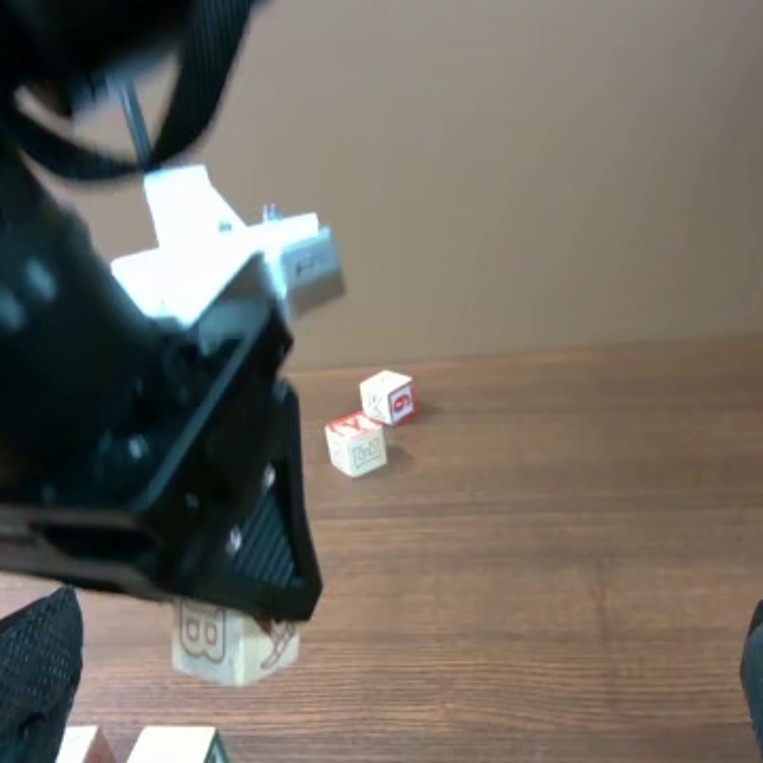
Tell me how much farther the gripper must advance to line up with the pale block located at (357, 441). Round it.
33 centimeters from the fingertips.

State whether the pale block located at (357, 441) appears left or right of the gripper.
Hmm, left.

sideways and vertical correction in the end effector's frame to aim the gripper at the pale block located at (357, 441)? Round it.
Move the gripper 4 centimeters left and 16 centimeters down.

